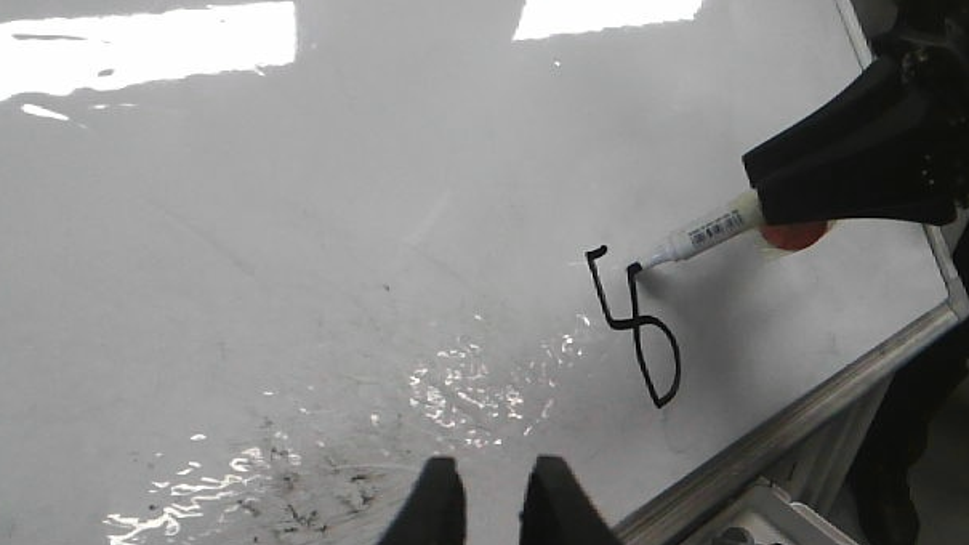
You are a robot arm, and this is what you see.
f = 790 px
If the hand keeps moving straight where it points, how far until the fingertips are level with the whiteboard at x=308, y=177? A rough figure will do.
18 centimetres
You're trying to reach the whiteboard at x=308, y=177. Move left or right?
Left
